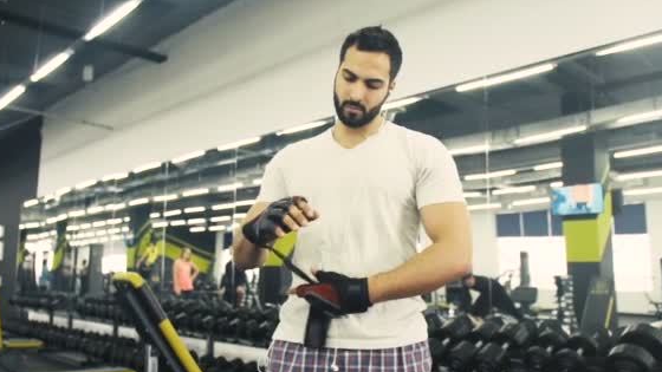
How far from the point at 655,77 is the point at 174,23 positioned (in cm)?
489

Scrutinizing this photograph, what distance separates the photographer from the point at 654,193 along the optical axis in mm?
2764

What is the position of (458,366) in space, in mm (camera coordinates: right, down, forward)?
(669, 953, 3118)

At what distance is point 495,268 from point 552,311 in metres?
0.40

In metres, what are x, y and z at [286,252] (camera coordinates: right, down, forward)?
(-0.30, 0.45, 4.00)

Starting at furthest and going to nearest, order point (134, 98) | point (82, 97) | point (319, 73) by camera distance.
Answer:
point (82, 97) → point (134, 98) → point (319, 73)

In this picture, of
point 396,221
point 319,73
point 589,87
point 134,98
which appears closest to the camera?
point 396,221

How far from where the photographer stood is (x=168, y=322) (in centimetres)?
141

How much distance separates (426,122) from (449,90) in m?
0.25

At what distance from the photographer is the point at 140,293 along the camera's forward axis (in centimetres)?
140

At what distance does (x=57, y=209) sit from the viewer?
8738mm

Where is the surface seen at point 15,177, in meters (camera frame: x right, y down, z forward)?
(-5.64, -0.15, 10.56)

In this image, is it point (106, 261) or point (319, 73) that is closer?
point (319, 73)

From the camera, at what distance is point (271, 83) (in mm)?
5141

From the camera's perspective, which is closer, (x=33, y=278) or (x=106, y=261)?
(x=106, y=261)

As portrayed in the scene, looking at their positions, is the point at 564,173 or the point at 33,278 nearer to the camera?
the point at 564,173

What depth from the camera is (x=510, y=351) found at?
3.06 m

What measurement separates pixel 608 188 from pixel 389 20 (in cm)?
194

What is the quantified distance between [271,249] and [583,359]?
2248 mm

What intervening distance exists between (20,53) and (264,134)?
4.19 metres

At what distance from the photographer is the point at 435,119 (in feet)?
12.2

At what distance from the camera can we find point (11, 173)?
10.8m

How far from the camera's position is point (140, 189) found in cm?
678
